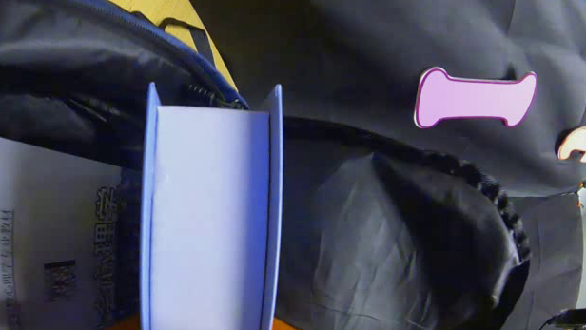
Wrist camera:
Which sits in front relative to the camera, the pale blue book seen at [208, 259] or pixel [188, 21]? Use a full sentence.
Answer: Of the pale blue book seen at [208, 259] and pixel [188, 21], nearest the camera position is the pale blue book seen at [208, 259].
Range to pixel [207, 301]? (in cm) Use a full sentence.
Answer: The z-distance from the camera to pixel [207, 301] is 8.0 centimetres.
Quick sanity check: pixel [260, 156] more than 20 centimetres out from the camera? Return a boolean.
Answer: false
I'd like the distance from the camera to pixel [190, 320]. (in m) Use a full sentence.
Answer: The distance between the lens and pixel [190, 320] is 0.078 metres.
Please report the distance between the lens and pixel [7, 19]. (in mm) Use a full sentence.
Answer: Along the camera's viewing axis, pixel [7, 19] is 75 millimetres out.
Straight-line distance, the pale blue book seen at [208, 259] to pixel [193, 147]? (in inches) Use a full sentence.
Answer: The 3D distance between the pale blue book seen at [208, 259] and pixel [193, 147] comes to 1.5 inches.
